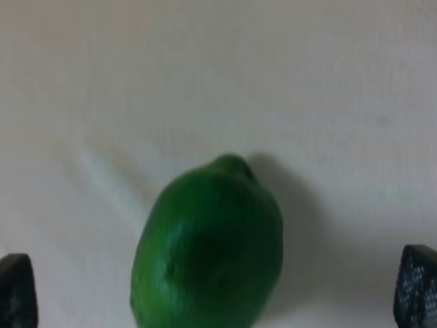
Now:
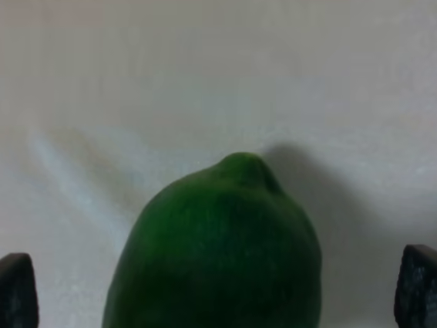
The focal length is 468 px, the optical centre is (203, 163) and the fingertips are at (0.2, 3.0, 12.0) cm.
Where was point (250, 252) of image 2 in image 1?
[236, 211]
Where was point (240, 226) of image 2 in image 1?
[229, 195]
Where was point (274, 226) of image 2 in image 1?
[252, 197]
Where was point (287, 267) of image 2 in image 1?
[262, 222]
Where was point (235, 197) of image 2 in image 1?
[225, 177]
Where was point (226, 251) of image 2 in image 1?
[220, 209]
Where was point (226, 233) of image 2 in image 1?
[219, 200]
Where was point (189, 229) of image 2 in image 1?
[196, 195]
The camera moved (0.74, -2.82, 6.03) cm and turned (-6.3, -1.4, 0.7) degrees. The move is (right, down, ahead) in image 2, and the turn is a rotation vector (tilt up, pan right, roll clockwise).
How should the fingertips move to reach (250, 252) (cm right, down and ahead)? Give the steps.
In image 1: (236, 211)
Lens distortion: small
With the camera's turn undone = (236, 211) rotated by (6.3, 1.4, -0.7) degrees = (248, 159)
Parallax in y = 159 - 252 = -93 px
Pixels from centre = 159 - 163 = -4 px
Depth = (focal length * move down - pixels from centre * move ahead) / parallax = (468 * (-2.82) - (-4) * 6.03) / (-93) = (-1319.76 - (-24.12)) / (-93) = -1295.64 / (-93) = 13.9 cm
Right of the camera = (x - centre x) * depth / focal length = (250 - 203) * 13.9 / 468 = 1.4 cm
Down from the camera = (y - centre y) * depth / focal length = (252 - 163) * 13.9 / 468 = 2.6 cm
From the fingertips = (right, down, depth) - fingertips = (1.4, 2.6, 13.9) - (0.2, 3.0, 12.0) = (1.2, -0.4, 1.9) cm
If I closed now, would that point be between the fingertips? no
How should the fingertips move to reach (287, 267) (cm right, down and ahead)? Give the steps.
In image 1: (262, 222)
Lens distortion: small
With the camera's turn undone = (262, 222) rotated by (6.3, 1.4, -0.7) degrees = (274, 170)
Parallax in y = 170 - 267 = -97 px
Pixels from centre = 170 - 163 = 7 px
Depth = (focal length * move down - pixels from centre * move ahead) / parallax = (468 * (-2.82) - 7 * 6.03) / (-97) = (-1319.76 - 42.21) / (-97) = -1361.97 / (-97) = 14.0 cm
Right of the camera = (x - centre x) * depth / focal length = (287 - 203) * 14.0 / 468 = 2.5 cm
Down from the camera = (y - centre y) * depth / focal length = (267 - 163) * 14.0 / 468 = 3.1 cm
From the fingertips = (right, down, depth) - fingertips = (2.5, 3.1, 14.0) - (0.2, 3.0, 12.0) = (2.3, 0.1, 2.0) cm
If I closed now, would that point be between the fingertips? no
